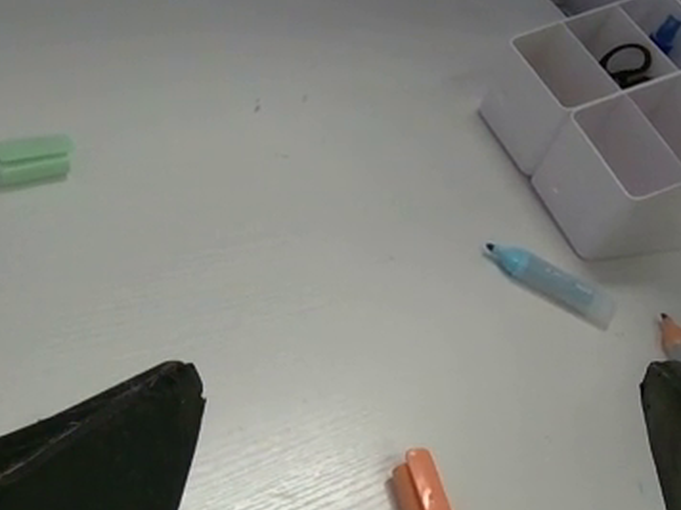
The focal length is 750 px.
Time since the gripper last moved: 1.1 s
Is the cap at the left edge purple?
No, the cap at the left edge is light green.

is the mint green block seen at (29,163) more right than the gripper fingers
Answer yes or no.
No

left or right of the gripper, the white plastic divided tray seen at (659,207)?
That's right.

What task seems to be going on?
The gripper seems to be tidying up pens and caps on a table.

Under 7 inches from my fingertips to the pale blue pen seen at (549,285)? Answer yes or no.
No

Measure the gap from the fingertips to the short orange stub seen at (421,493). Use inches.
Estimated at 9.4 inches.

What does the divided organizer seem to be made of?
It seems to be made of plastic.

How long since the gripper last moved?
The gripper last moved 1.1 s ago.

